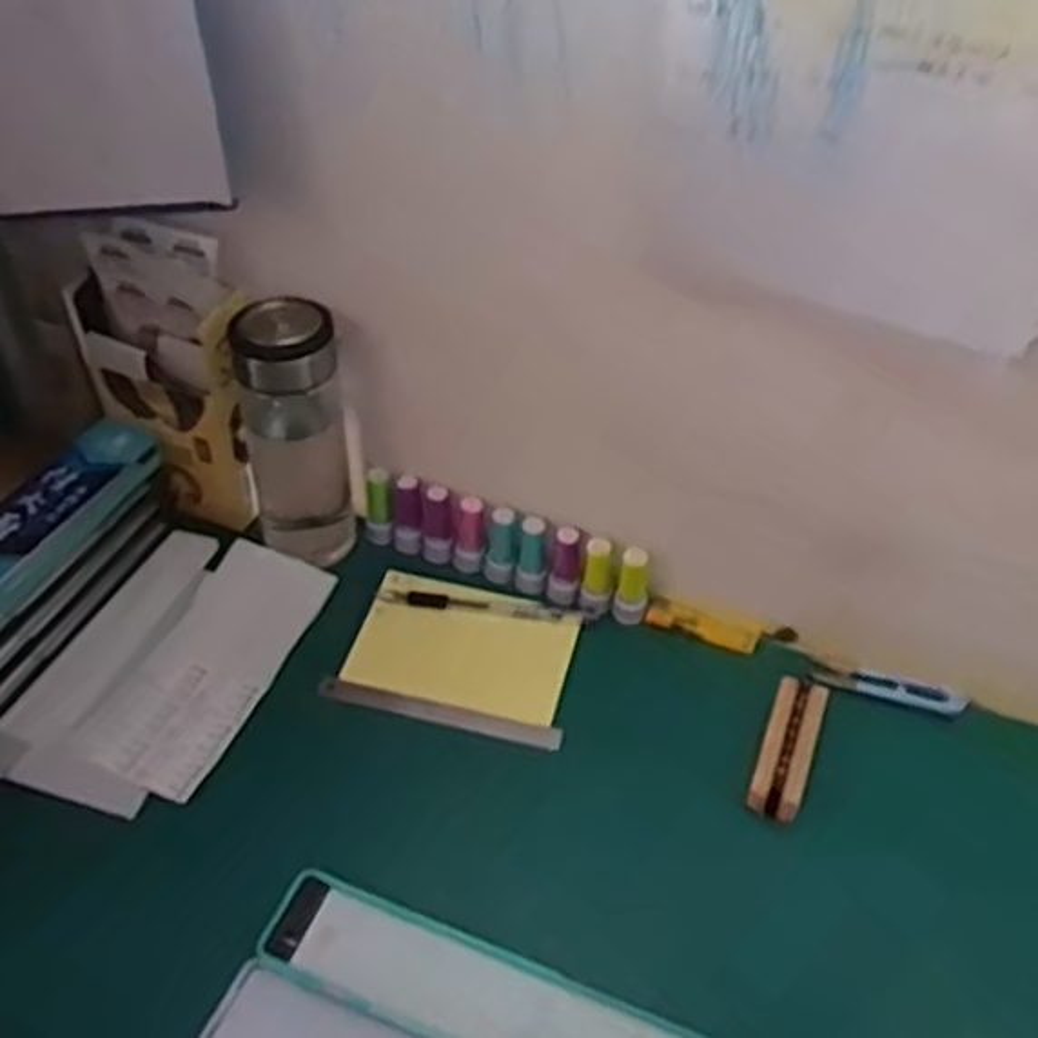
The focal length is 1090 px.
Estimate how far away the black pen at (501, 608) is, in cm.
79.7
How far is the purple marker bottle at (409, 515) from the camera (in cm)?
82.0
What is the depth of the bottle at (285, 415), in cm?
78.3
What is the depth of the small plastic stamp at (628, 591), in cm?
77.5
